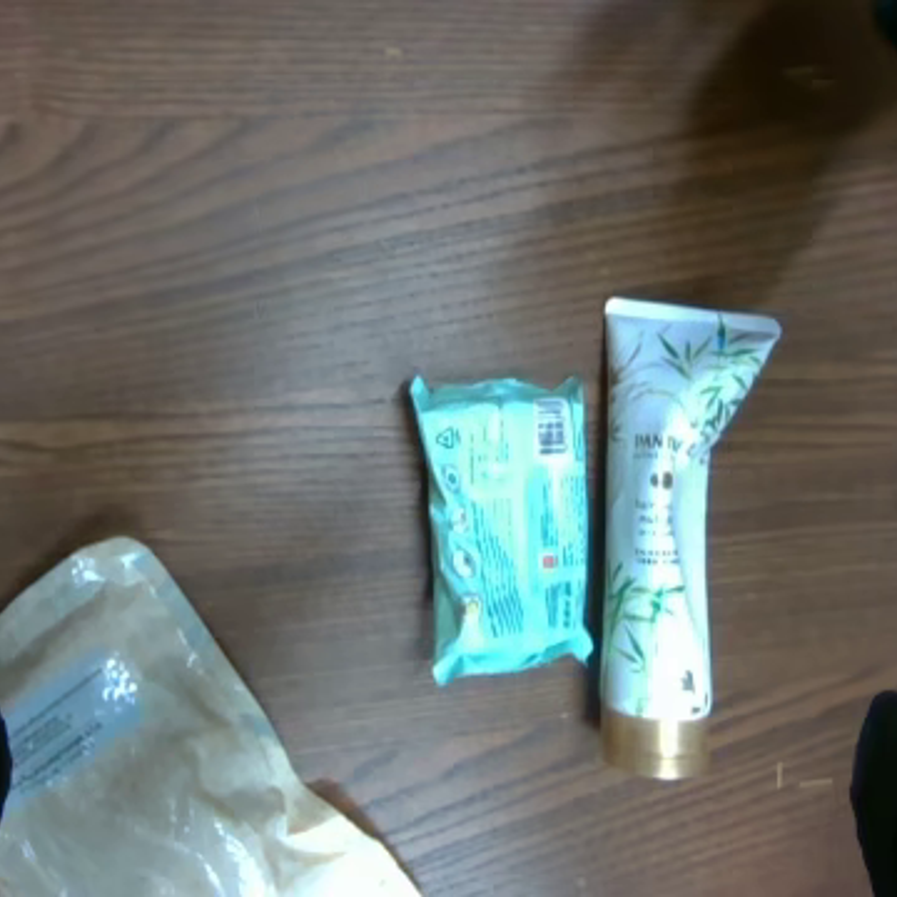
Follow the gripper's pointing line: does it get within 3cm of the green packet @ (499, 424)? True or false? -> False.
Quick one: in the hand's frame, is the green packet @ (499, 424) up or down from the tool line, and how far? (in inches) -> 2.8in down.
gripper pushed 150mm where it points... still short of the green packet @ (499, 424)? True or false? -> True.
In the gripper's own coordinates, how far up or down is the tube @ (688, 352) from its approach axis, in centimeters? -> 4.7cm down.
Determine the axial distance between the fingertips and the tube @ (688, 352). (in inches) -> 10.7in.
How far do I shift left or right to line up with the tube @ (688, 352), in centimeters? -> 12.0cm to the right.
